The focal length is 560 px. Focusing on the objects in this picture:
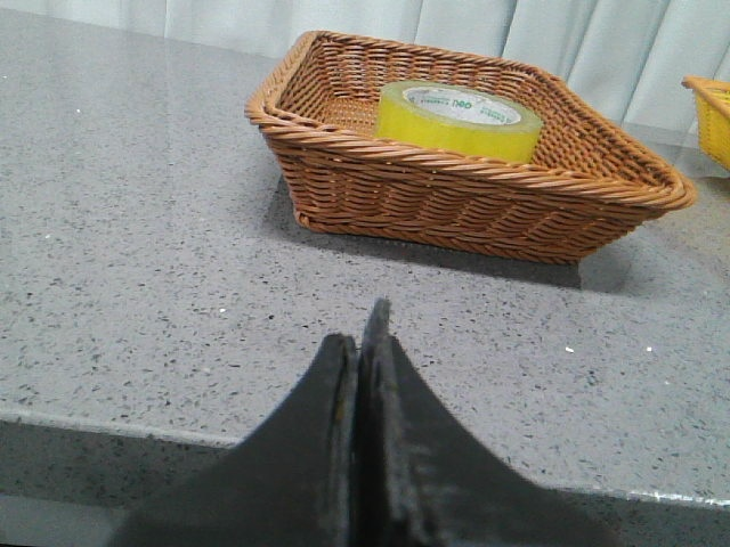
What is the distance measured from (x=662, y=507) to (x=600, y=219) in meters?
0.15

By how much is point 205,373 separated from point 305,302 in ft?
0.20

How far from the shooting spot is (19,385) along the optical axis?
0.19m

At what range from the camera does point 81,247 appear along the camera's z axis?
266 millimetres

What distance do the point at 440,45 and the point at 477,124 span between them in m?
0.43

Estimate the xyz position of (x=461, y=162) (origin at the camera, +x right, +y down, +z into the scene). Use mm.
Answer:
(46, -41, 268)

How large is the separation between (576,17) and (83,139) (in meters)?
0.60

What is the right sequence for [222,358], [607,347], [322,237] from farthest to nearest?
[322,237] > [607,347] > [222,358]

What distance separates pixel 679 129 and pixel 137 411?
80.4 cm

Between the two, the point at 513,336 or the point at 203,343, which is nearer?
the point at 203,343

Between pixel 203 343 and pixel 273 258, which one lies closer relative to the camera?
pixel 203 343

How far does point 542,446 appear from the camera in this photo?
0.20 m

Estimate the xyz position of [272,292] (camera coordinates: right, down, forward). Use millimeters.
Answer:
(-44, 21, 260)

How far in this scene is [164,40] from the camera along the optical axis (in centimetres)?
71.5

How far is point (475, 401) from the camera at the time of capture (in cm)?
21.9

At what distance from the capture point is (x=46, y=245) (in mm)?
263

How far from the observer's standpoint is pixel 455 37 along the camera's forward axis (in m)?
0.72

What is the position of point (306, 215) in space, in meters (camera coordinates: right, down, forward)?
(-0.034, -0.018, 0.316)

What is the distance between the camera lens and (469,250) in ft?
1.08

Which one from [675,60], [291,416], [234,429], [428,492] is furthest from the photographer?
[675,60]

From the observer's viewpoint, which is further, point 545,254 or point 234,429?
point 545,254

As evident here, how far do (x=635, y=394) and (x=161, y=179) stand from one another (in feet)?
0.93

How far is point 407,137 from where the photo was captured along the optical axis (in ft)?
1.15
